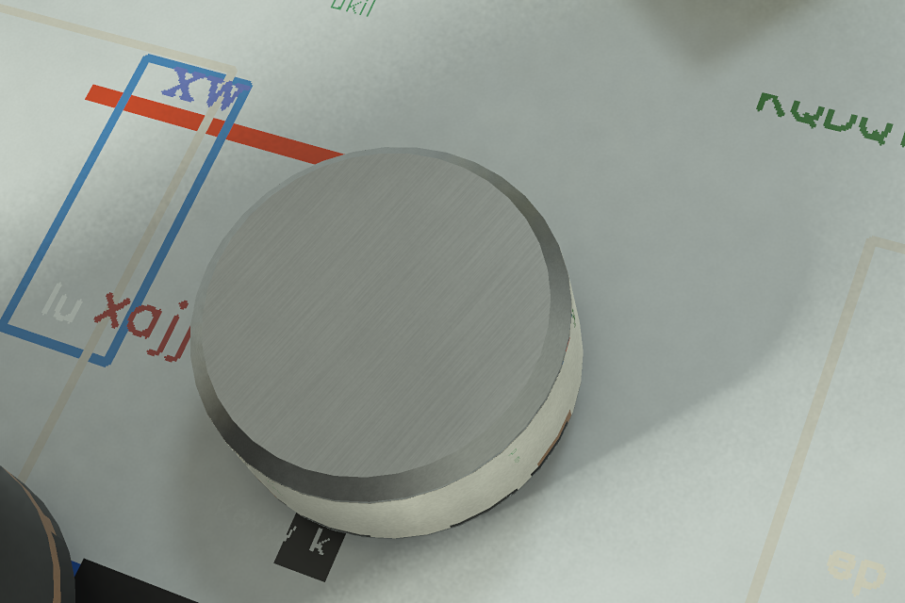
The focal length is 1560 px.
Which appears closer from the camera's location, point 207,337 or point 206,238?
point 207,337

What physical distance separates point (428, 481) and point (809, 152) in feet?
0.42

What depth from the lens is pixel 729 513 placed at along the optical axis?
342 millimetres

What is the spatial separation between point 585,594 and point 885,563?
64 millimetres

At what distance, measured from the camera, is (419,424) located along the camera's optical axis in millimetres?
325

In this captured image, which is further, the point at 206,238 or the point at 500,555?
the point at 206,238

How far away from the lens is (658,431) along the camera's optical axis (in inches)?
13.87

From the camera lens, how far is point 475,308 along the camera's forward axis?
0.33 meters

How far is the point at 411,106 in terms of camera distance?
40.0 centimetres

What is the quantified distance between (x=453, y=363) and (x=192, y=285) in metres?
0.09

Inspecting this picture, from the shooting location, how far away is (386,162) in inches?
13.90

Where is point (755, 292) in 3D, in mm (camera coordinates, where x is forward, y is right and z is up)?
(363, 70, 2)

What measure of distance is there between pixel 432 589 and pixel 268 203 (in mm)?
94

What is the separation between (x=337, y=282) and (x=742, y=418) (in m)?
0.10

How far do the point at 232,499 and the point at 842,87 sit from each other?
0.18 meters

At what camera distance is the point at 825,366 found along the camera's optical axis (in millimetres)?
352

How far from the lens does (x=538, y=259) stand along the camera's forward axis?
1.103ft

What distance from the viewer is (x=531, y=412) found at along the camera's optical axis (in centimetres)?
32.5

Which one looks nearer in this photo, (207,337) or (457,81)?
(207,337)

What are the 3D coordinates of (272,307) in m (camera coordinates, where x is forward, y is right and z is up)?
(0.342, -0.039, -0.001)

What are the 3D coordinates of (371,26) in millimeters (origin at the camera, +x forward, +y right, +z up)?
(413, -21, 73)
